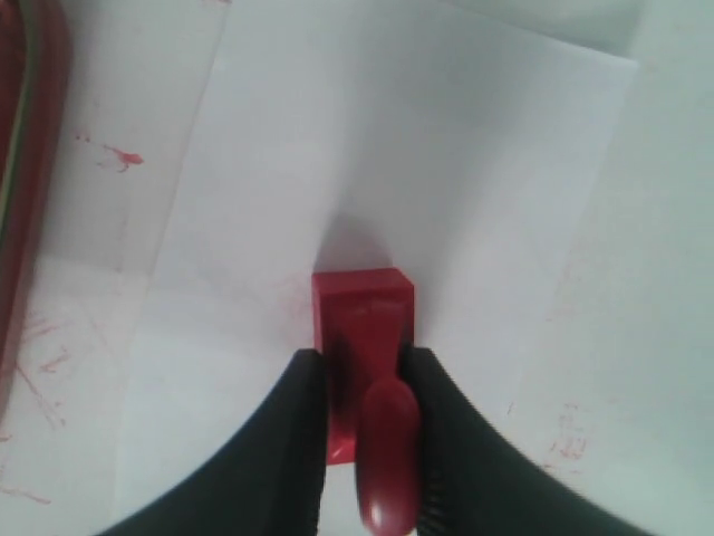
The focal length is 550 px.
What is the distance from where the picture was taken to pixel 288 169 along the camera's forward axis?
0.405 feet

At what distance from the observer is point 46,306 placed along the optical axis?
11.9 cm

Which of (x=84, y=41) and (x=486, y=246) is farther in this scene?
(x=486, y=246)

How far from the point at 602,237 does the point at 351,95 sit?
74 mm

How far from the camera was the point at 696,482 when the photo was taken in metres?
0.164

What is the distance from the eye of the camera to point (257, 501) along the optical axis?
0.065 meters

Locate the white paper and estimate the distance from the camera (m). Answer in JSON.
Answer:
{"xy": [446, 168], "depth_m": 0.130}

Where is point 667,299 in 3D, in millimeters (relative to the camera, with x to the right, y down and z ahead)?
(84, 15, 149)

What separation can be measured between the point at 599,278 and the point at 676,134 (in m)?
0.040

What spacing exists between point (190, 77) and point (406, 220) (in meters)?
0.057

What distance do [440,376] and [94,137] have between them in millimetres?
84

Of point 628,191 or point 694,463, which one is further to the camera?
point 694,463

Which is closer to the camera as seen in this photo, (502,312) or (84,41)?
(84,41)

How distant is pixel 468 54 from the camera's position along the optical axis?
0.410ft

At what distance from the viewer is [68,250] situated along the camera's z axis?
0.386ft

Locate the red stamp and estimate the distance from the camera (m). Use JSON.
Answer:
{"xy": [363, 307], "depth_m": 0.110}

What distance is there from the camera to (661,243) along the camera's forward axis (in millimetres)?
145

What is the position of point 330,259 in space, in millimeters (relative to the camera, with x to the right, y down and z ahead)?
(-6, 4, 129)

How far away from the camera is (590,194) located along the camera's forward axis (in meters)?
0.138
